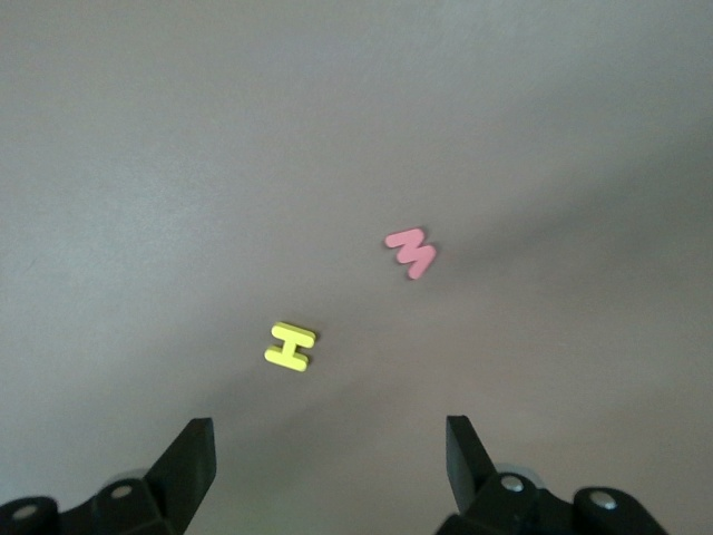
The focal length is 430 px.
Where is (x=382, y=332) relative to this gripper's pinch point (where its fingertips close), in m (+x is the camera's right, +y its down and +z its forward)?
(0.028, -0.013, 0.156)

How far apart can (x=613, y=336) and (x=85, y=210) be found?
39.4 cm

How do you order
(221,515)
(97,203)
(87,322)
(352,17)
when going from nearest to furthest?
(352,17) → (97,203) → (87,322) → (221,515)

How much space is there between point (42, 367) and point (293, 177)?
25.8 cm

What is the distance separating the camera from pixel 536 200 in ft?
0.951

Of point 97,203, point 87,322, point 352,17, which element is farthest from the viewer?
point 87,322

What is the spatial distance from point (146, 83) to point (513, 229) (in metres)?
0.264

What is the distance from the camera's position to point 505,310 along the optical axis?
0.311 metres

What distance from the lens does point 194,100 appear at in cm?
28.4

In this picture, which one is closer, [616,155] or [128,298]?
[616,155]

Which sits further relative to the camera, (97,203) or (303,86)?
(97,203)

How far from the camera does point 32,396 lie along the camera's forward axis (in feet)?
1.153

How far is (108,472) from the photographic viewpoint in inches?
14.50

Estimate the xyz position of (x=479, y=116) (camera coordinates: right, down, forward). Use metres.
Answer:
(0.078, -0.099, 0.278)

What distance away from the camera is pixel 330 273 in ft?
1.015

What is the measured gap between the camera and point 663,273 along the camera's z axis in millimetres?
299

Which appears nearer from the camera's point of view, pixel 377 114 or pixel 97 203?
pixel 377 114

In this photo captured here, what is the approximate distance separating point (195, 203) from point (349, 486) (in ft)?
0.846

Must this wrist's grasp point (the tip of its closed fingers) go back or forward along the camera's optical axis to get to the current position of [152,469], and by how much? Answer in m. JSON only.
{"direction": "back", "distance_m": 0.048}

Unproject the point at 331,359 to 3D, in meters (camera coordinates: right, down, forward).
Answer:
(-0.021, 0.068, 0.328)

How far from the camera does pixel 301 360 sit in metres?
0.320

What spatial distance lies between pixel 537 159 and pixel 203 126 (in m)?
0.224

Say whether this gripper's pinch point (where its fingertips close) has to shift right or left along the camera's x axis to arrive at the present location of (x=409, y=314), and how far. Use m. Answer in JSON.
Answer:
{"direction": "right", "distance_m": 0.048}

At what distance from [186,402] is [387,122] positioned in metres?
0.265

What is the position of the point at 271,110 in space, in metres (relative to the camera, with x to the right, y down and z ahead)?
(-0.058, -0.104, 0.283)

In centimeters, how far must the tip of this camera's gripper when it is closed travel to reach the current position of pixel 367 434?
19.5

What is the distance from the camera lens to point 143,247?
31.3 centimetres
